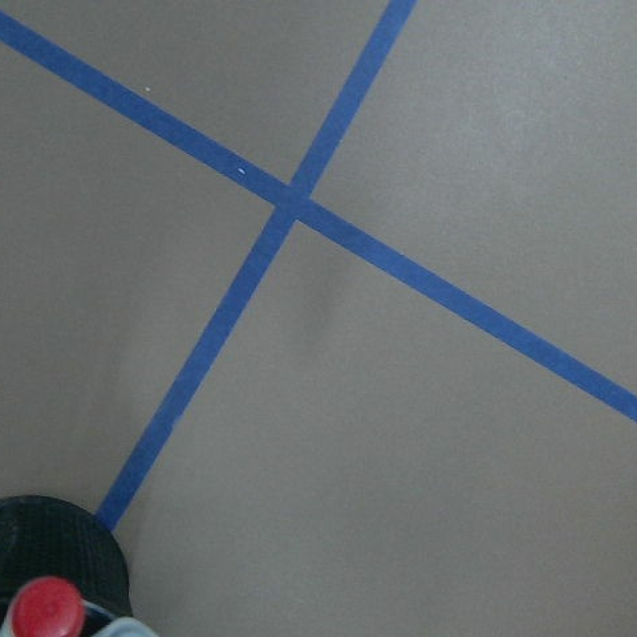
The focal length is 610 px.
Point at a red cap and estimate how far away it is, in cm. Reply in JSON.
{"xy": [47, 604], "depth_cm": 15.8}
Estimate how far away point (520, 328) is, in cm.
26.7
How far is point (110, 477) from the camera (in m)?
0.25
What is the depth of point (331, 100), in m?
0.26
